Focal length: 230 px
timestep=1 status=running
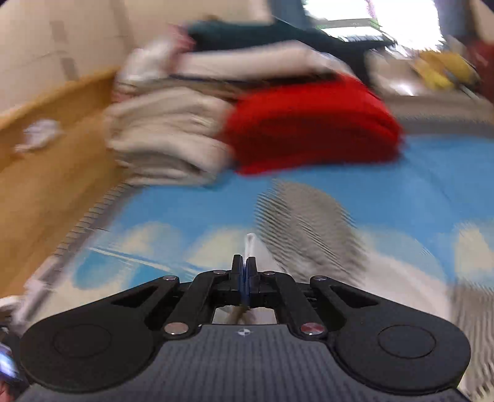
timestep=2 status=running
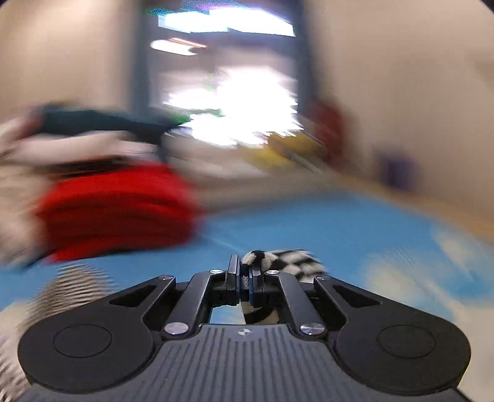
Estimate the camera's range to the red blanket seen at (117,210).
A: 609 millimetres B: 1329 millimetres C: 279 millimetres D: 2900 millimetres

A

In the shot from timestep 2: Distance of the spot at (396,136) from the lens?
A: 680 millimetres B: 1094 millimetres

B

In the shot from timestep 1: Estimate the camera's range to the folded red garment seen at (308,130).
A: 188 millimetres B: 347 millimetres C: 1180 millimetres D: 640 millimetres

D

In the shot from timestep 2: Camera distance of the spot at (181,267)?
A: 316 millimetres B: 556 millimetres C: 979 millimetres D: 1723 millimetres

B

